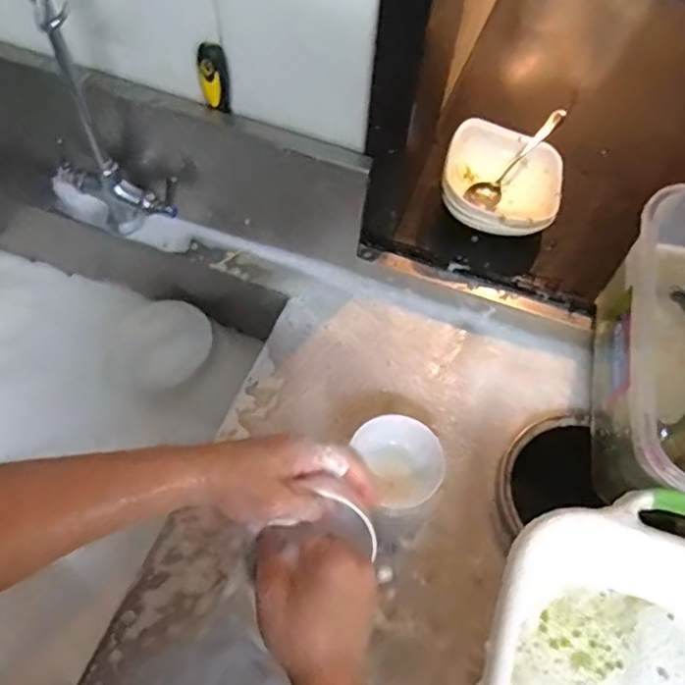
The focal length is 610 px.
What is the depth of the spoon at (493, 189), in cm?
83.0
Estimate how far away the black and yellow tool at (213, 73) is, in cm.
70.5
